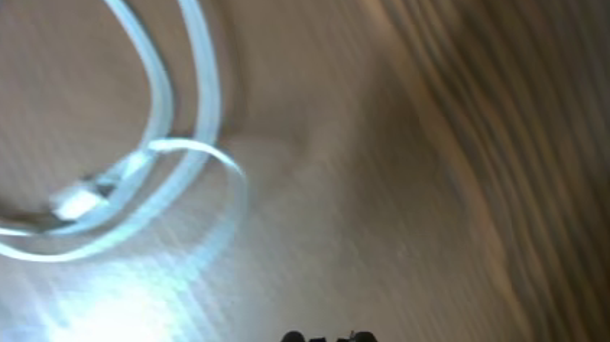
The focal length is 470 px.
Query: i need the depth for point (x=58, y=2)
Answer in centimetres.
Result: The depth is 18.9cm.
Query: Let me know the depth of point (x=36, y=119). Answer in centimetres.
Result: It's about 19.0cm away.
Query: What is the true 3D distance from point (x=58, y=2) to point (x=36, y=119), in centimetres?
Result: Somewhere around 4.6cm.
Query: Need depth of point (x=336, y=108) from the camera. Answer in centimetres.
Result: Around 19.5cm.
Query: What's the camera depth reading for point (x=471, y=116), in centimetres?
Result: I'd say 19.7cm.
